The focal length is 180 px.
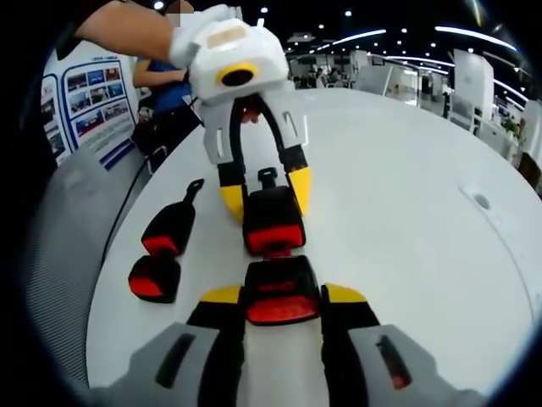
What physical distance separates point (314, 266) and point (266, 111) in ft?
0.479

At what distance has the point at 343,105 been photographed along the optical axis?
0.609 metres

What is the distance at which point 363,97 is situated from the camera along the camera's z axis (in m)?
0.819

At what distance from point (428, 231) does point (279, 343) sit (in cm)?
17.7

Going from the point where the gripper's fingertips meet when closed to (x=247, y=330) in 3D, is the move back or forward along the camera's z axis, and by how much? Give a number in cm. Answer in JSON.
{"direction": "back", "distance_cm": 1.8}

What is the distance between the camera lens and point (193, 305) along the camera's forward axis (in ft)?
0.411

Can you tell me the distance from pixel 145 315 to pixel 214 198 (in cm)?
17.6

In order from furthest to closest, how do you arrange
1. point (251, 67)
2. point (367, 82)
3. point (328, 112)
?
point (367, 82) > point (328, 112) > point (251, 67)

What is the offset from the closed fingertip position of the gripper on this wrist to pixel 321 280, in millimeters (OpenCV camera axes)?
(30, -4, 6)

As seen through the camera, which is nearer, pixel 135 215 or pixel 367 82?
pixel 135 215

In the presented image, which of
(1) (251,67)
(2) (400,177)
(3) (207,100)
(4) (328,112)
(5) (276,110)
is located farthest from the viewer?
(4) (328,112)

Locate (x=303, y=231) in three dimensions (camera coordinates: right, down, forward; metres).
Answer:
(0.021, 0.021, 0.149)

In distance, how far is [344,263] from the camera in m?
0.138

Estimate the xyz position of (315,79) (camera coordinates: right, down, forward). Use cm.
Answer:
(121.0, -418.5, 466.4)

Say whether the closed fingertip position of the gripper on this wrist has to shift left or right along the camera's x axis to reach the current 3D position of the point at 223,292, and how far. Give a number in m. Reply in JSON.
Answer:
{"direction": "left", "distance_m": 0.036}

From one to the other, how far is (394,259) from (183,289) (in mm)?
194

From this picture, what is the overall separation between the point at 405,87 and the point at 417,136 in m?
6.187

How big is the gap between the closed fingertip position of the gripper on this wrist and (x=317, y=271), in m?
0.032

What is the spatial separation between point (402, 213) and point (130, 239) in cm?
36.8

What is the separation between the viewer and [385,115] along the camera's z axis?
0.472 m

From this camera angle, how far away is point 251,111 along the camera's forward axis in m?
0.169

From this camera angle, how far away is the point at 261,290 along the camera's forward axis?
0.106 metres

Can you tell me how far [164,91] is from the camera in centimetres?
66.3

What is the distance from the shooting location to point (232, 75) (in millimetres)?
90

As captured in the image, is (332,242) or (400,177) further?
(400,177)

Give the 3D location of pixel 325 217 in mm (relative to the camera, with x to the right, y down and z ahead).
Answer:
(49, 10, 181)
